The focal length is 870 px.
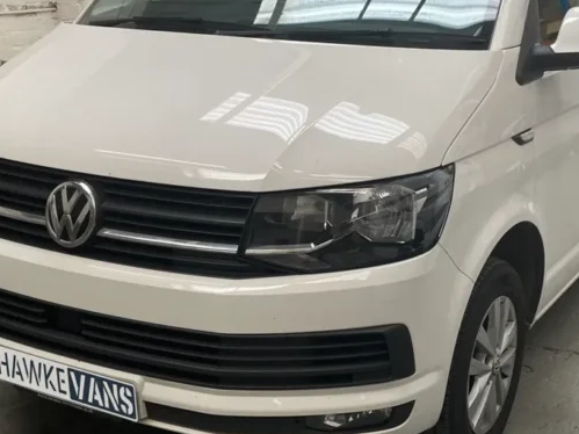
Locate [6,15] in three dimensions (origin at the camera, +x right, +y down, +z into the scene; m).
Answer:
(-1.69, -1.22, 5.44)

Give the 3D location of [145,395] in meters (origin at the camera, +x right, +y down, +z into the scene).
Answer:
(-0.33, 0.42, 2.10)

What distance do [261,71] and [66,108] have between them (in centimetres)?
51

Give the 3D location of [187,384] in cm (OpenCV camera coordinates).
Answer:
(-23, 39, 207)

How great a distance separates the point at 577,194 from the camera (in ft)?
9.39

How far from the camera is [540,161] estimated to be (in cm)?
251

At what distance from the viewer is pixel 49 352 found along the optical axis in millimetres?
2244

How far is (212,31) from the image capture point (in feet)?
8.59

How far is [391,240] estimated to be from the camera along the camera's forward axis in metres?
2.00

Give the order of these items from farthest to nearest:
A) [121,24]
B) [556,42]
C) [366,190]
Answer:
1. [121,24]
2. [556,42]
3. [366,190]

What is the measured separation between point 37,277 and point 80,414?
878 mm

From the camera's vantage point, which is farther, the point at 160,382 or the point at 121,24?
the point at 121,24

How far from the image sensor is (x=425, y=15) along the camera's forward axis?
2.42 meters

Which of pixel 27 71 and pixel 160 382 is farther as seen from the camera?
pixel 27 71

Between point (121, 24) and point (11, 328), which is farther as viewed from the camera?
point (121, 24)

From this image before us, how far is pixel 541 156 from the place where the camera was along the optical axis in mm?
2515

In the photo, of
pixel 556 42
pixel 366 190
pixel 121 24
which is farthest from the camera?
pixel 121 24

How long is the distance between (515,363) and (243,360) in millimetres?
1000

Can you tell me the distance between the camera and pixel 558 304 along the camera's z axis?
3.74 meters

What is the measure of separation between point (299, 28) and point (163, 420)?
1145 millimetres

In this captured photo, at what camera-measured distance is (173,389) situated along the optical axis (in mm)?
2079

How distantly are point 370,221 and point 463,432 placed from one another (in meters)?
0.72

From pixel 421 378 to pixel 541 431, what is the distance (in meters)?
0.86
